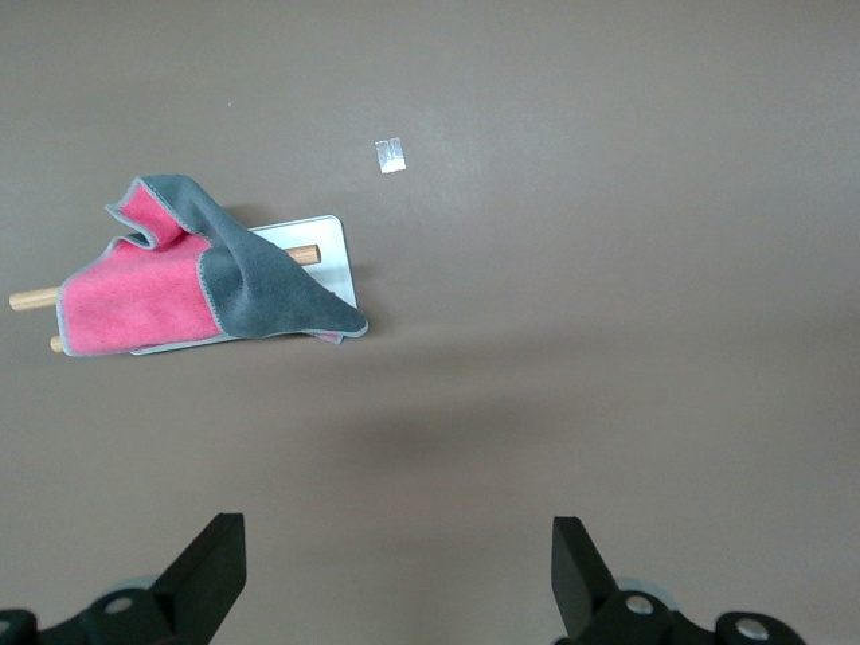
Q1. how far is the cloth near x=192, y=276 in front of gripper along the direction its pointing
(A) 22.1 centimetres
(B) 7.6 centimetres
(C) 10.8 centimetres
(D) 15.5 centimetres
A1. A

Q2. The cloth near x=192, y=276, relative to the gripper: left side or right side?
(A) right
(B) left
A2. B

